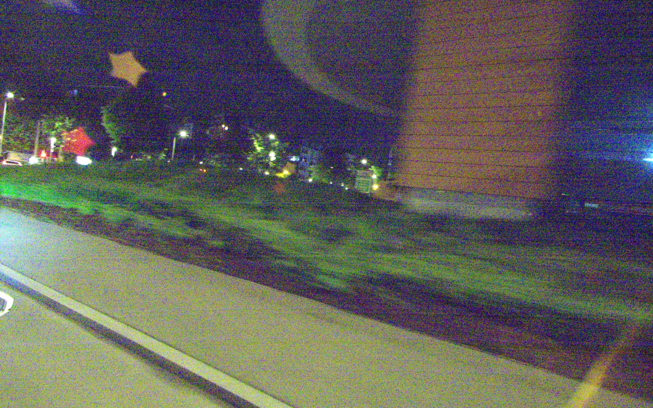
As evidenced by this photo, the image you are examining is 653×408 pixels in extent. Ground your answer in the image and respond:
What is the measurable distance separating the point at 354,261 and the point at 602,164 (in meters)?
34.3

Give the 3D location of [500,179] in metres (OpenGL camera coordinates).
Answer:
(3.64, 0.68, -7.07)

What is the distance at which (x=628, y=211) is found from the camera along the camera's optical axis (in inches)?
1059

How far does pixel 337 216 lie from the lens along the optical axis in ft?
25.1

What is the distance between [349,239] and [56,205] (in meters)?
10.7

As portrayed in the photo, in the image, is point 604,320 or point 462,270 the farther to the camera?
point 462,270

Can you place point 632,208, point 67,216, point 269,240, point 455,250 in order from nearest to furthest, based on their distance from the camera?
point 455,250
point 269,240
point 67,216
point 632,208

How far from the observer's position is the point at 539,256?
18.3 feet

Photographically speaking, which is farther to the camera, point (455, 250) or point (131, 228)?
point (131, 228)

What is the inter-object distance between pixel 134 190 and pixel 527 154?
10778 millimetres

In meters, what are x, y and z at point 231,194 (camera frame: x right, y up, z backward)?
(-3.11, 0.58, -10.75)

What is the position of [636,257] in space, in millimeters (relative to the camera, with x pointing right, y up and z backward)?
(4812, -664, -5226)

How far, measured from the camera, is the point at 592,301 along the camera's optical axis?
4.08 m

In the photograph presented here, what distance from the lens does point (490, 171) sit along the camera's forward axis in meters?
7.16

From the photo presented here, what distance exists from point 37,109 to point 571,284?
82.8 m

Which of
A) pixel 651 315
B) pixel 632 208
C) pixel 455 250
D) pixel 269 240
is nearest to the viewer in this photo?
pixel 651 315

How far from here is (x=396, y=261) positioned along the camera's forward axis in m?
5.46

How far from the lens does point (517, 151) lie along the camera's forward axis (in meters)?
6.94

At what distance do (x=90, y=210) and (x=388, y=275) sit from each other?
9.48m

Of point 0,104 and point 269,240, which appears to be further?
point 0,104

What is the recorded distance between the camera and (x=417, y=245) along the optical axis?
20.4 ft

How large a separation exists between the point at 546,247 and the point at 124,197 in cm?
1073

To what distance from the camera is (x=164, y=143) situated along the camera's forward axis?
132 ft
